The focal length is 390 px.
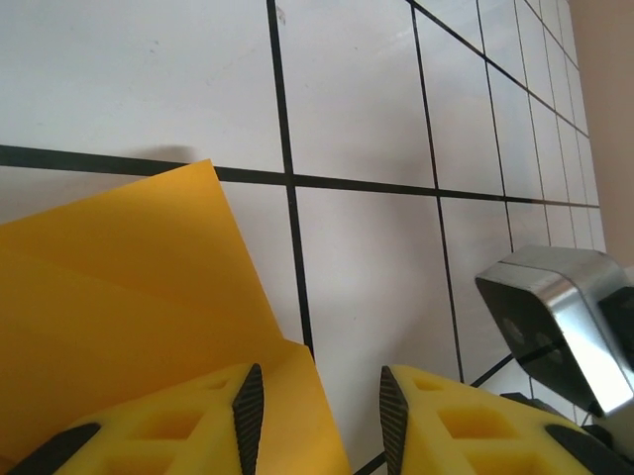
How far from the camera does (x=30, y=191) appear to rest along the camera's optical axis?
74 millimetres

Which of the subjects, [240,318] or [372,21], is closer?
[240,318]

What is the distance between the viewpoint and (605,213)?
1.929 ft

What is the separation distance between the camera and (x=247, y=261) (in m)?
0.102

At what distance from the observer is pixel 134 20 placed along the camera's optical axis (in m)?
0.093

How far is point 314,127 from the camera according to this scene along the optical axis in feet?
0.444

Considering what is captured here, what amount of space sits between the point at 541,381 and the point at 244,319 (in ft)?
0.334

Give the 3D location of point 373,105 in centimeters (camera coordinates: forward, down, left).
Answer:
(16.4, -5.6, -2.5)

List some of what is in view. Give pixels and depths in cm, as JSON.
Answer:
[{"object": "paper", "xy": [129, 287], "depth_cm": 8.2}]

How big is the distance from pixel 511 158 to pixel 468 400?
26.3 cm

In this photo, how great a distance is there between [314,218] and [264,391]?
56mm

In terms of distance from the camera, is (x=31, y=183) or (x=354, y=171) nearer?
(x=31, y=183)

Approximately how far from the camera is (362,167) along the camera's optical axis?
15.2 cm

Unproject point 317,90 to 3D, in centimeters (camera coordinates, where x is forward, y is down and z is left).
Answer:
(13.9, -5.3, -0.1)

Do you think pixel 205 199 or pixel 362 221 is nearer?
pixel 205 199

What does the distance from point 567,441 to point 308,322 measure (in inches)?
2.98

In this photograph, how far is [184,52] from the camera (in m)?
0.102

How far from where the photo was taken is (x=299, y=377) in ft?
0.358
